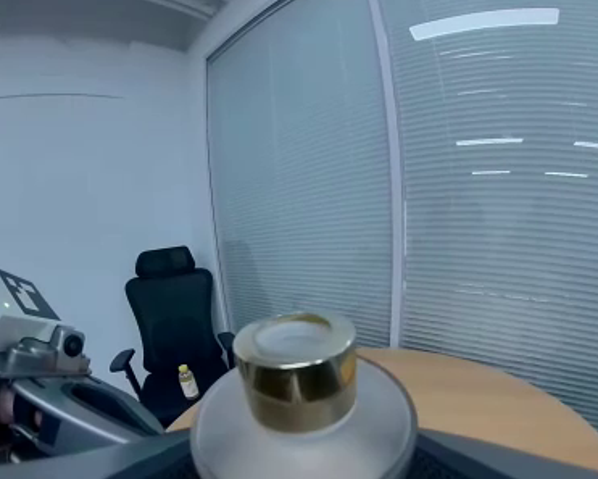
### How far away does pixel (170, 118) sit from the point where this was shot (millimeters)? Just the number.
1522

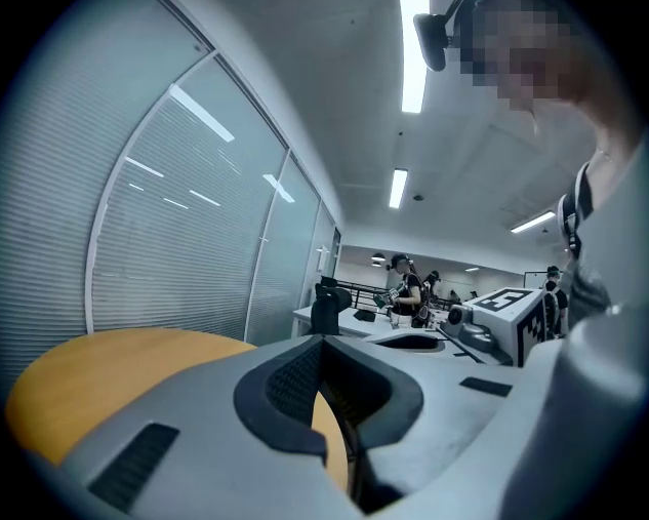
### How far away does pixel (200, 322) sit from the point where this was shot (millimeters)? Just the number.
806

